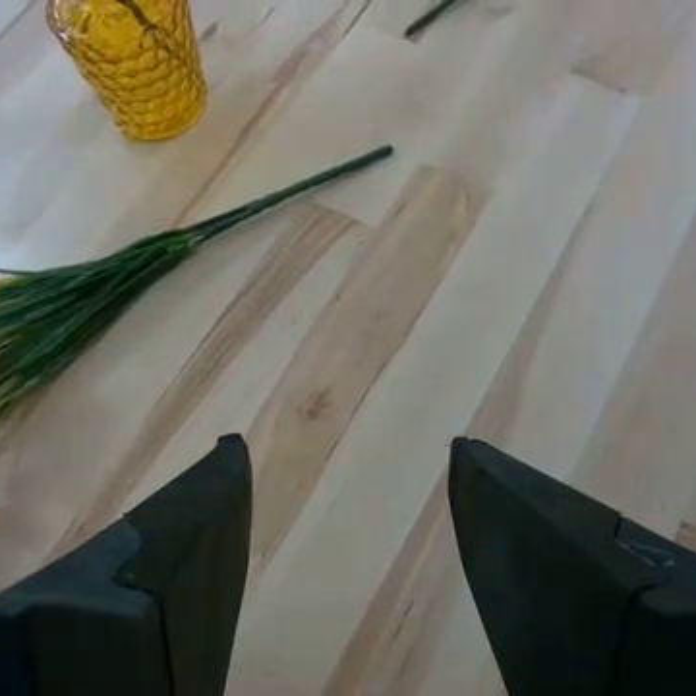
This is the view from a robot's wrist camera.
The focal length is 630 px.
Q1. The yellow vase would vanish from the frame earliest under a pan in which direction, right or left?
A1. right

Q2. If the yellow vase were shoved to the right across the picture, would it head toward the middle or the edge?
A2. the middle

